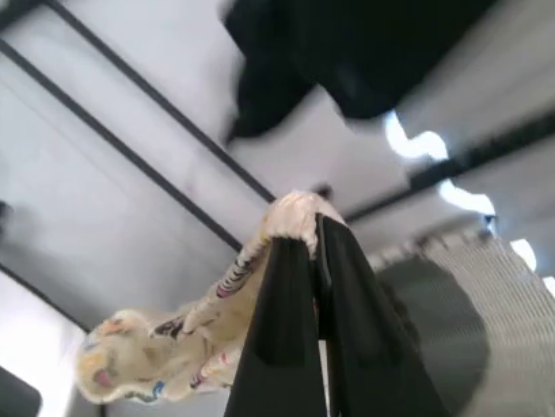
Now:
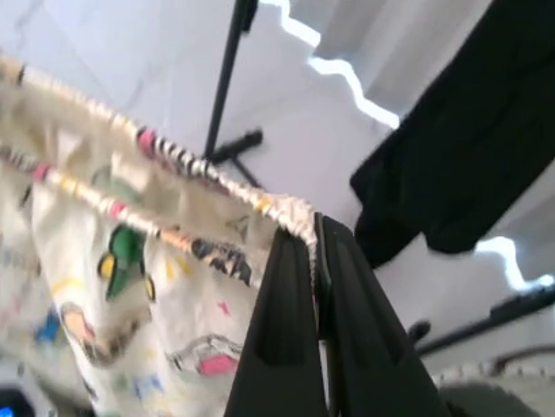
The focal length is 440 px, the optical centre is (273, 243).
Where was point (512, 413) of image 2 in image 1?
[428, 278]
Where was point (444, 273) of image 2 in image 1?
[339, 129]
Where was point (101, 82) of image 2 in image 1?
out of view
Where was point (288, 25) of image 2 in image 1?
out of view
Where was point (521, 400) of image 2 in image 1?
[434, 262]
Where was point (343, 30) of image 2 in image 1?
out of view
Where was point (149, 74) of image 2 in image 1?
out of view
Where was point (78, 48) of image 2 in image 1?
out of view
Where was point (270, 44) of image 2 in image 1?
out of view
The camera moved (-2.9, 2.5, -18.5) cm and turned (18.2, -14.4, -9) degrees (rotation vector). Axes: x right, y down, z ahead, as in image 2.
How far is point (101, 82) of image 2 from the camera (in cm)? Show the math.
Same point in image 1: out of view, so can't triangulate
Estimated depth ≈ 125.8 cm
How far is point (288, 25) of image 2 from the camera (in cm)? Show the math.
Same point in image 1: out of view, so can't triangulate
Estimated depth ≈ 146.4 cm
